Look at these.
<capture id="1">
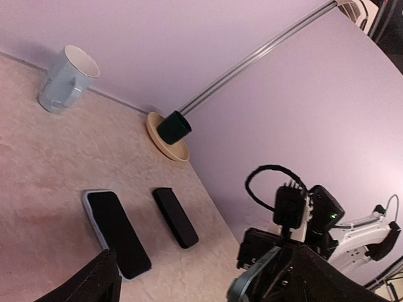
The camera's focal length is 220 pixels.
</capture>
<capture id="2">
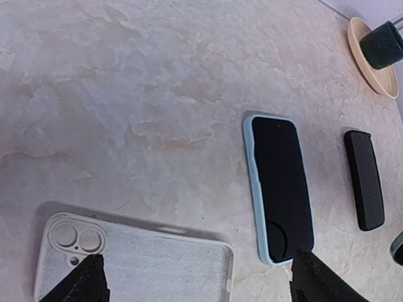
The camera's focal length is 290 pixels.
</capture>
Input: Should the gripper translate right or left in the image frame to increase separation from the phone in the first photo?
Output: right
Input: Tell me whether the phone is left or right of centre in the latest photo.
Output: right
